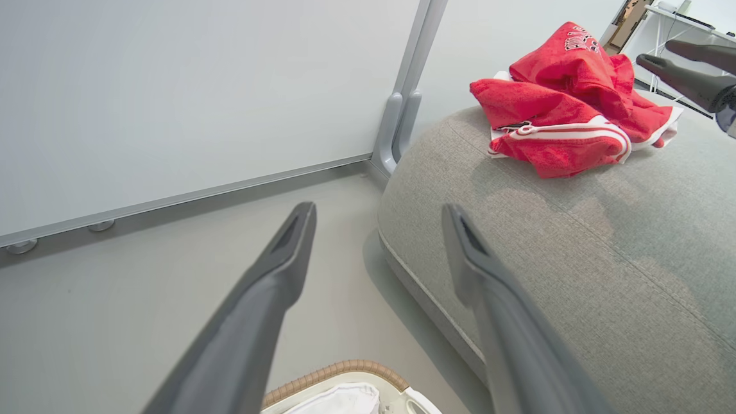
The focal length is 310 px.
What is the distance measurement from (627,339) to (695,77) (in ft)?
0.872

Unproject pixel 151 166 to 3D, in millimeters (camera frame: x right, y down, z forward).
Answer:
(-356, -67, 507)

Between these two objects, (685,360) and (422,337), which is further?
(422,337)

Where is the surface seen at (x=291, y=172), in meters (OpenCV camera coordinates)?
(-0.170, -0.076, 0.702)

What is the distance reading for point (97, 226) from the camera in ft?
1.813

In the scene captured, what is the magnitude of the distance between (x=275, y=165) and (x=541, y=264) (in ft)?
1.722

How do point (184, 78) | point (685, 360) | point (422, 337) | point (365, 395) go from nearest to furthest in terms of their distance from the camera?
point (685, 360) → point (365, 395) → point (184, 78) → point (422, 337)

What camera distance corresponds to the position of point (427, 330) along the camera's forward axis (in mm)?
564

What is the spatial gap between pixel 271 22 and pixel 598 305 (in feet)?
1.847

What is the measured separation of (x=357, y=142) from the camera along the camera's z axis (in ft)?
2.474

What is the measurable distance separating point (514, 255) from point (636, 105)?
8.90 inches

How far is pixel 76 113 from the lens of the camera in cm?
40.3

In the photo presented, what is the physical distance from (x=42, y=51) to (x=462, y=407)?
2.438 feet

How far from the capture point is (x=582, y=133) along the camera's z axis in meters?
0.301

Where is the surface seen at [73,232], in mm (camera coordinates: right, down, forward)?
(-524, 45, 533)

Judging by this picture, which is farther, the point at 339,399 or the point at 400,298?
the point at 400,298

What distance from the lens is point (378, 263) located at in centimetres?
65.2

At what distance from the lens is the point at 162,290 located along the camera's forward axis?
0.501 m

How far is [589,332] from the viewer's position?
0.304 m

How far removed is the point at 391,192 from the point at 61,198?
50.6 centimetres

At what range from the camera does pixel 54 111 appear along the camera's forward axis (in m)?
0.386

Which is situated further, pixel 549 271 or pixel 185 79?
pixel 185 79

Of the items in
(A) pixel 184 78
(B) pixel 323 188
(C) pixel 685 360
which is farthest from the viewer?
(B) pixel 323 188
